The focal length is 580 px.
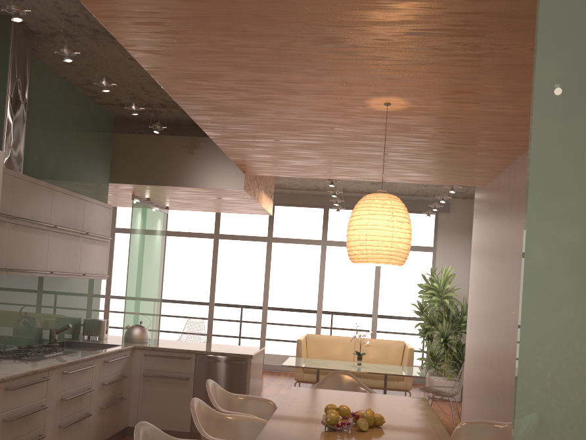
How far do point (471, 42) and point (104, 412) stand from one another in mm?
4233

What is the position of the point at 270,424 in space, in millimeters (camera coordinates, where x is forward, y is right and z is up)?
(3141, -127, -1135)

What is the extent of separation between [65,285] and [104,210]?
858mm

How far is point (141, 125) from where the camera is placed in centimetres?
716

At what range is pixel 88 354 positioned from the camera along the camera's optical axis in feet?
15.9

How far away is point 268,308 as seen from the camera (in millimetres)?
10724

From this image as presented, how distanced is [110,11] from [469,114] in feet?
7.50

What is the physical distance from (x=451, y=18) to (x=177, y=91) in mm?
1898

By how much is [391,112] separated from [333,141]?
0.94 m

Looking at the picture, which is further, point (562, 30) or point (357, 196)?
point (357, 196)

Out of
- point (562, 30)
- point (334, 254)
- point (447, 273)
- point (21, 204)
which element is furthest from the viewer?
point (334, 254)

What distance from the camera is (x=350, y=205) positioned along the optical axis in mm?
10750

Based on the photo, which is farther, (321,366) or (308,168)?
(321,366)

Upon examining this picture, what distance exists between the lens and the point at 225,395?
4313 millimetres

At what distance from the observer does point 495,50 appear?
288 centimetres

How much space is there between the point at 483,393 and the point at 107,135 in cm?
483

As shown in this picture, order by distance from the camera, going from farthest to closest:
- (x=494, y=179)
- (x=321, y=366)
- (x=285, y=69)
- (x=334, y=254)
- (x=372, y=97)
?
(x=334, y=254) → (x=321, y=366) → (x=494, y=179) → (x=372, y=97) → (x=285, y=69)

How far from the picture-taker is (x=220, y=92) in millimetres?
3807

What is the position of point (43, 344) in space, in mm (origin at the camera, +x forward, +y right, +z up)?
(5307, -2312, -1153)

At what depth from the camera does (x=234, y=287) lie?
10.8m

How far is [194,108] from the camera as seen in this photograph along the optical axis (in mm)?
4187

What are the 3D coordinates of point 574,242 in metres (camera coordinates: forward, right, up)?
(0.96, 0.47, -0.04)
